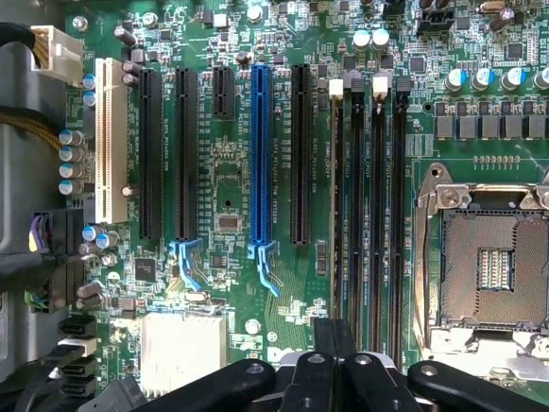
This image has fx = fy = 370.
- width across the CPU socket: 0.049 metres
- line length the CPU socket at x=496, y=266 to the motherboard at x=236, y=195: 0.136 metres
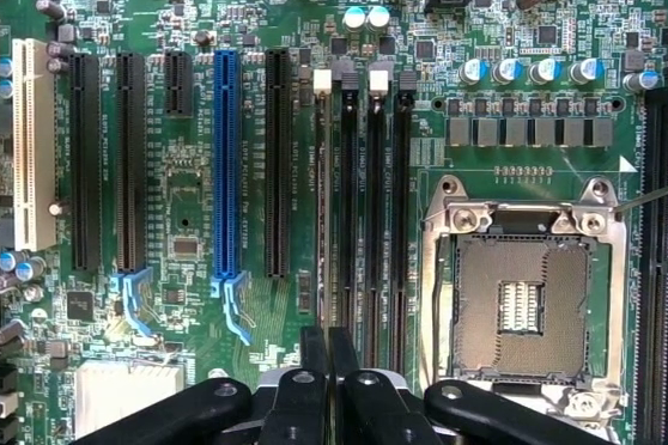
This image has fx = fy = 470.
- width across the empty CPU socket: 0.048 metres
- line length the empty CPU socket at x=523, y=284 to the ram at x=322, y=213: 0.083 metres
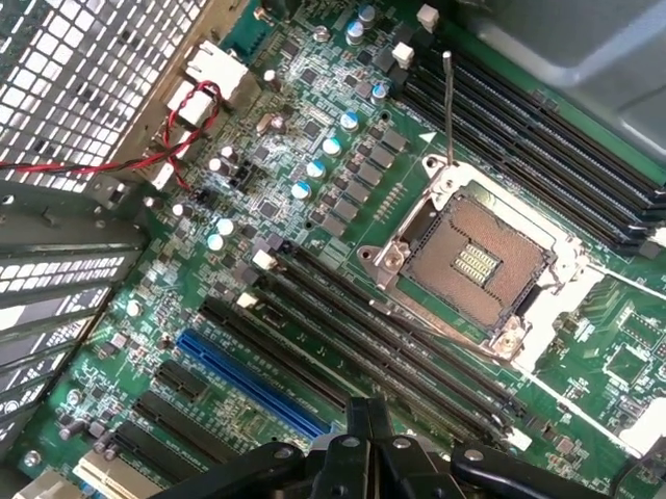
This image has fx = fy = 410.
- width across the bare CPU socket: 0.058 metres
